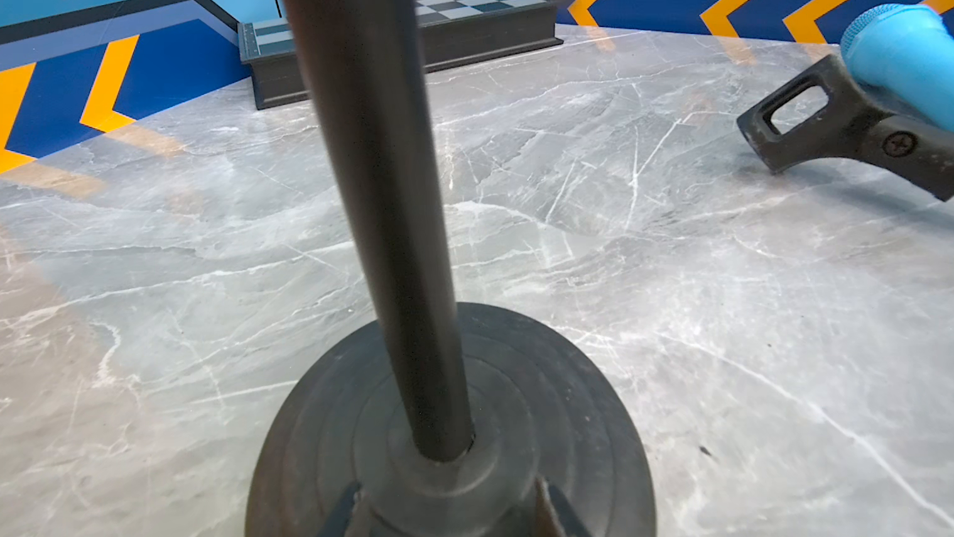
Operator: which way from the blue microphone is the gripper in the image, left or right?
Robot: Left
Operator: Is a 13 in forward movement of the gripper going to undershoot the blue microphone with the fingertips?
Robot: No
